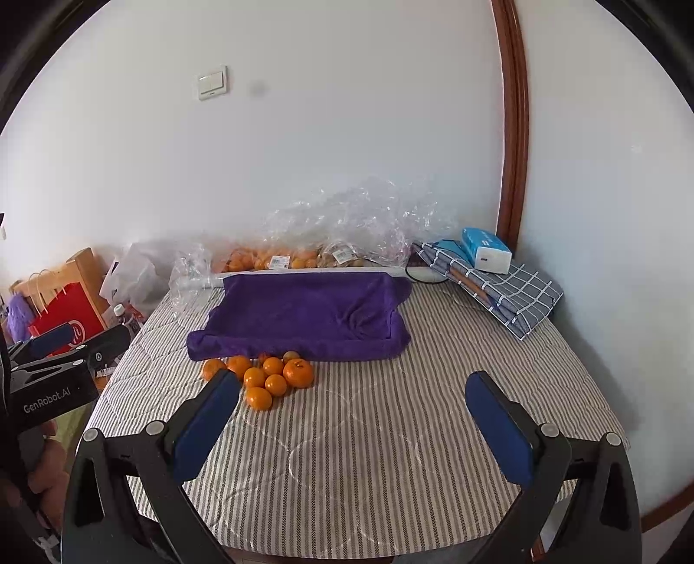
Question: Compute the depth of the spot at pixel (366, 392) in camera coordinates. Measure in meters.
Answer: About 0.356 meters from the camera.

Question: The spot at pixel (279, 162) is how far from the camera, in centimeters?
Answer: About 60.1 centimeters from the camera.

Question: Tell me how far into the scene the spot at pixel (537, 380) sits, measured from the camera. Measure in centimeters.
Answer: Depth: 33.5 centimeters.

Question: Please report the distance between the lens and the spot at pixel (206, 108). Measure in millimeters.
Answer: Looks like 498 millimeters.

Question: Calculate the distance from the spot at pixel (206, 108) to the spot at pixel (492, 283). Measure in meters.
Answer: Around 0.801 meters.

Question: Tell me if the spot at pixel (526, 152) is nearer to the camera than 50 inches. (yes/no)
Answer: yes

